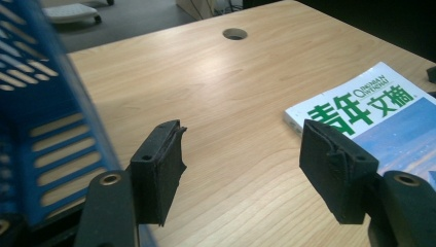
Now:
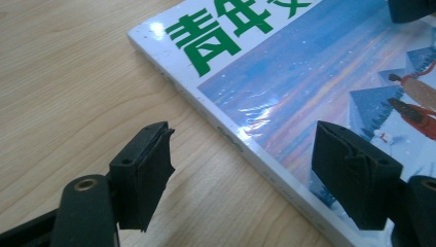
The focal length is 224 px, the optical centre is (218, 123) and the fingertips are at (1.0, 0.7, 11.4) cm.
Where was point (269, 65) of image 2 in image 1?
[374, 145]
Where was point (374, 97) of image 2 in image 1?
out of view
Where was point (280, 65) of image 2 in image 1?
[380, 146]
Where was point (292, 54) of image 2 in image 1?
[388, 140]
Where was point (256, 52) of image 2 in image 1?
[364, 135]
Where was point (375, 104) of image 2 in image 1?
out of view
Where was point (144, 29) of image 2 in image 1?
[295, 110]
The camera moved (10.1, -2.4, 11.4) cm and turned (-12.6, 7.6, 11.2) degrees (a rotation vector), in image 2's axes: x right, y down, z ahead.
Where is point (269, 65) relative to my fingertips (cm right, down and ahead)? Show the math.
In image 1: (374, 145)
Lens distortion: small
With the camera's turn undone = (374, 145) rotated by (12.6, -7.6, -11.2) degrees = (332, 70)
Shift in x = 332 - 269 = 63 px
Pixels from centre = 332 - 218 = 114 px
Depth = (focal length · move right - pixels from centre · move ahead) / shift = (224 · 10.1 - 114 · 11.4) / 63 = (2262.4 - 1299.6) / 63 = 962.8 / 63 = 15.3 cm
Right of the camera = (x - centre x) · depth / focal length = (269 - 218) · 15.3 / 224 = 3.5 cm
Down from the camera = (y - centre y) · depth / focal length = (65 - 123) · 15.3 / 224 = -4.0 cm
From the fingertips = (right, down, depth) - fingertips = (3.5, -4.0, 15.3) - (1.0, 0.7, 11.4) = (2.5, -4.7, 3.9) cm
Is that point where the fingertips would close? no
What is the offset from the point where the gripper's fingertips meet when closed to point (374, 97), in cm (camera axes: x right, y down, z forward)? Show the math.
In image 1: out of view, so can't triangulate
Depth by eye ≈ 13.6 cm
Right of the camera = (x - centre x) · depth / focal length = (374 - 218) · 13.6 / 224 = 9.5 cm
Down from the camera = (y - centre y) · depth / focal length = (97 - 123) · 13.6 / 224 = -1.6 cm
From the fingertips = (right, down, depth) - fingertips = (9.5, -1.6, 13.6) - (1.0, 0.7, 11.4) = (8.5, -2.3, 2.2) cm
Is that point where the fingertips would close? no
